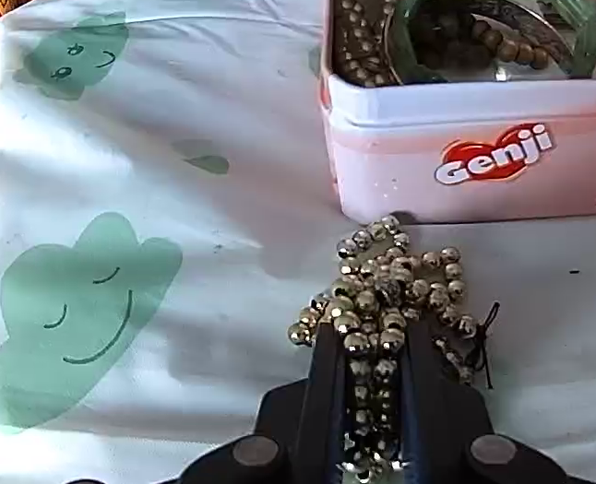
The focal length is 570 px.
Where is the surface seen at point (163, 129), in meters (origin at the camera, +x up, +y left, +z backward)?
(0.036, 0.044, -0.180)

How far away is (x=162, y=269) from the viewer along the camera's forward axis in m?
0.14

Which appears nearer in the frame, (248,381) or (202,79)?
(248,381)

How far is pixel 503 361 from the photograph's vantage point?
0.13m

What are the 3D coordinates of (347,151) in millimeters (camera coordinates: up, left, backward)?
(22, -12, -137)

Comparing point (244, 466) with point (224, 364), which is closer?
point (244, 466)

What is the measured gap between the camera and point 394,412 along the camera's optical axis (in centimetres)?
11.0

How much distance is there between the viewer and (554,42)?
17.5cm

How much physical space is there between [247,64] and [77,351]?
122 mm

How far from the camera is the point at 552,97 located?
4.59 inches

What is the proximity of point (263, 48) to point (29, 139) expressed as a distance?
3.69 inches

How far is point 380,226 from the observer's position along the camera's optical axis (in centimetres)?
15.0

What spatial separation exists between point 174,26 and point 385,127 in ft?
0.43

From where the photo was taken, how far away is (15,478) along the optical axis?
115 mm

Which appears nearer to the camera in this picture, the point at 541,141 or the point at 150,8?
the point at 541,141

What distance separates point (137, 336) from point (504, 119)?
0.328ft

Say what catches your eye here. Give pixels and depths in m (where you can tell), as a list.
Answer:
- thin dark cord (478, 350)
- bed (139, 131): 0.177 m

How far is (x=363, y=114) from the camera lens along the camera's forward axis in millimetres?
126
